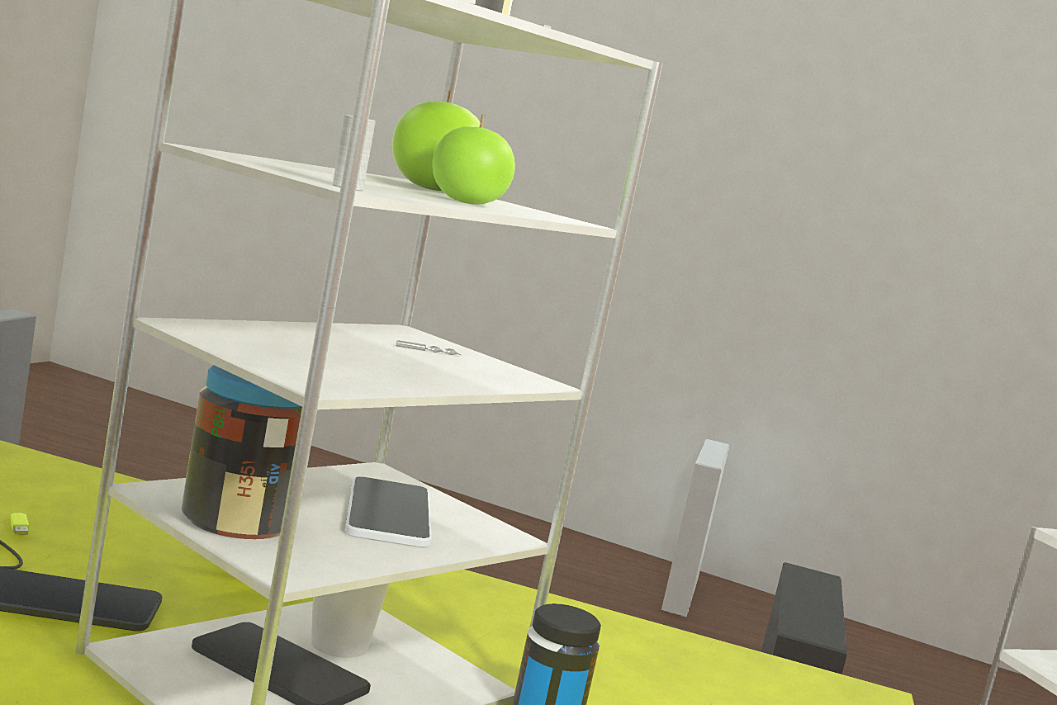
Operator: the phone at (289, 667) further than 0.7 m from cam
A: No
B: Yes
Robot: B
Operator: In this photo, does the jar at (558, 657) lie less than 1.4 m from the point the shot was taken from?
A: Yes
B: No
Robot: A
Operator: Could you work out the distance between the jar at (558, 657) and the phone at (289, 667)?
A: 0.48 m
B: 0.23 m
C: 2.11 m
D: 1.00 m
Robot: B
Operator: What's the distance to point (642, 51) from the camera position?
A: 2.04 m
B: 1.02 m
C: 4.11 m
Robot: C
